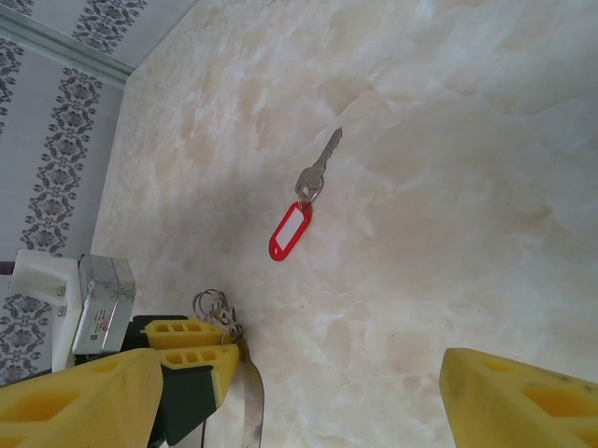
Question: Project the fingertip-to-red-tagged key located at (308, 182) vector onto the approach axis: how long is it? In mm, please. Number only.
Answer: 177

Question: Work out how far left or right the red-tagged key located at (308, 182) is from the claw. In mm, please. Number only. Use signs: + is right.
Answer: 7

